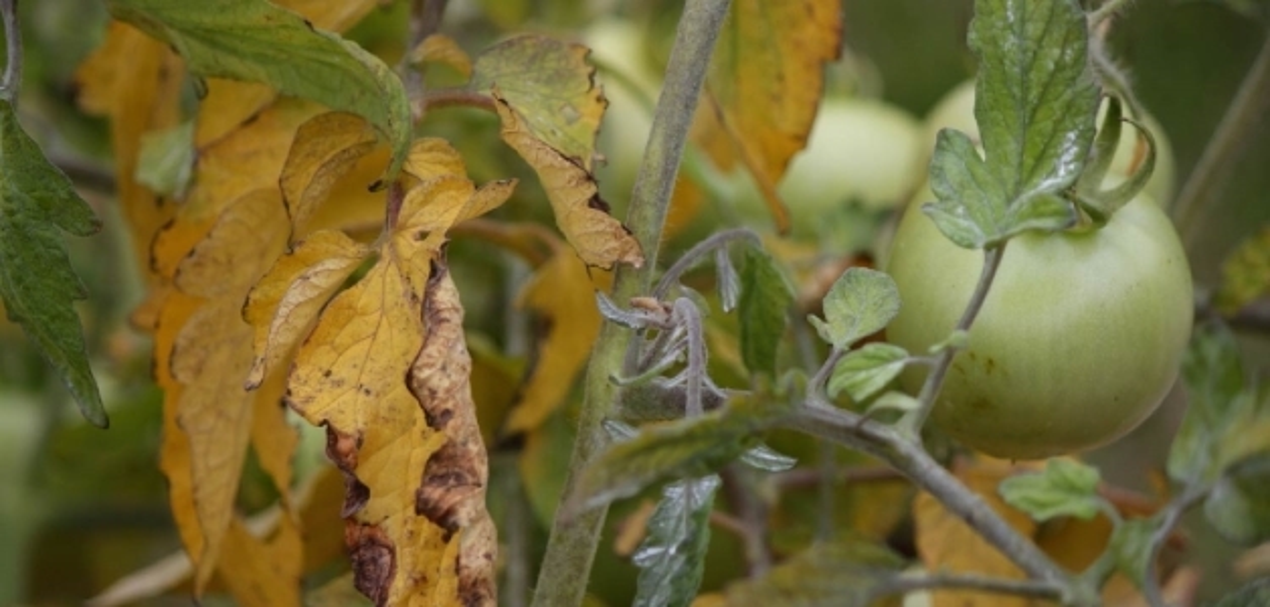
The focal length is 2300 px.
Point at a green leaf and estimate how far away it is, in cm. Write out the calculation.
Position in the image: (674, 452)
Endpoints: (575, 494), (779, 411)
Size in the image = √((779 - 575)² + (494 - 411)²) = 220 px
Real size ≈ 4.4 cm
Depth = focal length × real size / size in the image = 2300 × 4.4 / 220 = 46.0 cm
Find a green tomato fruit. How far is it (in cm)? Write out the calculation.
Position in the image: (1046, 330)
Endpoints: (892, 338), (1192, 314)
Size in the image = √((1192 - 892)² + (338 - 314)²) = 301 px
Real size ≈ 7.1 cm
Depth = focal length × real size / size in the image = 2300 × 7.1 / 301 = 54.3 cm
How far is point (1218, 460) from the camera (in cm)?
65.9
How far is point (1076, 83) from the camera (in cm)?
49.5
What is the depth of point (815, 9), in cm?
63.3
